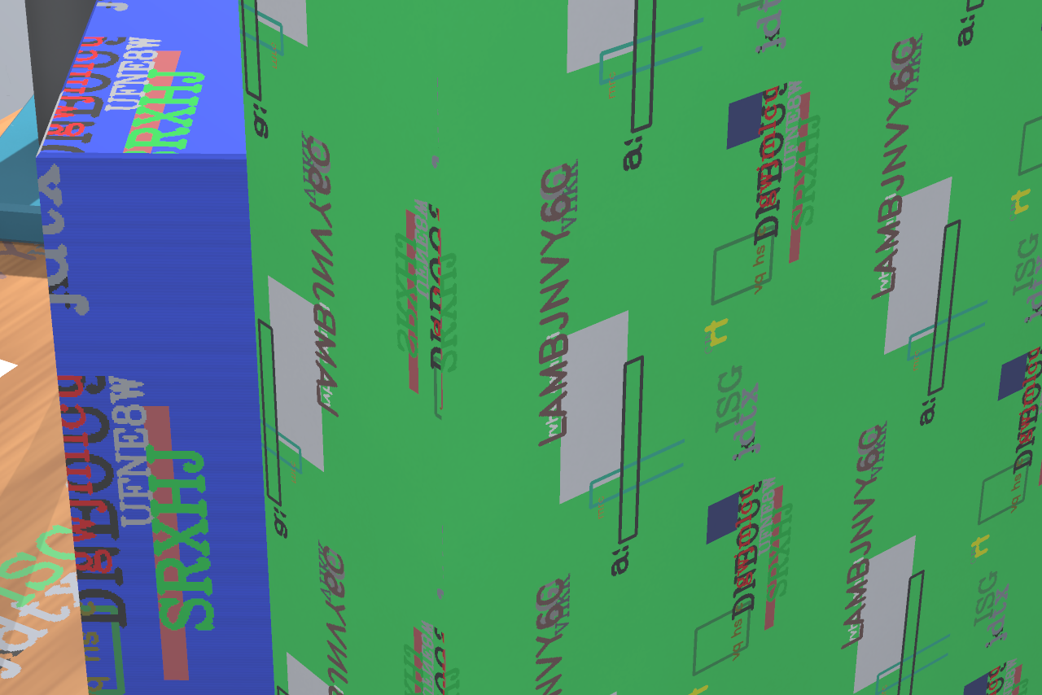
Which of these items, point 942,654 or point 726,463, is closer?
point 726,463

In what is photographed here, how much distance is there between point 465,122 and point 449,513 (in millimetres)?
68

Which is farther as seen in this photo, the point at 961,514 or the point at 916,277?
the point at 961,514

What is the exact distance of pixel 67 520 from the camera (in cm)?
74.6

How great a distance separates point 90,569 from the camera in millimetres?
545

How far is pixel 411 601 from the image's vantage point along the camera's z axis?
16.72 inches

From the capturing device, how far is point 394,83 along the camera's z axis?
0.379 metres

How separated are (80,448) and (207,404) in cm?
2.9

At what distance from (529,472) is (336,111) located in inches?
2.69

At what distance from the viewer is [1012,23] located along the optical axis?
0.454 m

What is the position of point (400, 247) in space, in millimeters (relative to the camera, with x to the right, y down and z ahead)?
(-19, -15, 392)

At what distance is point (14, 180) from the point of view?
35.60 inches

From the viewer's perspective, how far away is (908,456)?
0.488m

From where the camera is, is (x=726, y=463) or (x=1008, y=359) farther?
(x=1008, y=359)

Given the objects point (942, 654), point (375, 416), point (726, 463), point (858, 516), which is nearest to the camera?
point (375, 416)

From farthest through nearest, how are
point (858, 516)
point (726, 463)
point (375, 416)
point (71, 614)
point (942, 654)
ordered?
1. point (71, 614)
2. point (942, 654)
3. point (858, 516)
4. point (726, 463)
5. point (375, 416)

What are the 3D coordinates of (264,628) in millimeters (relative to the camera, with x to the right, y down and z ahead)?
(-55, 61, 552)

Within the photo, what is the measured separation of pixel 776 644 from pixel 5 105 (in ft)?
5.627

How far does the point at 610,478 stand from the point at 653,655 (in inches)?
1.74

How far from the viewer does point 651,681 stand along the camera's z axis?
0.462 meters

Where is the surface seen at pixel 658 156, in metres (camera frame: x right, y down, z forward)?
(0.022, -0.030, 0.407)

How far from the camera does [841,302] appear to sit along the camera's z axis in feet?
1.490
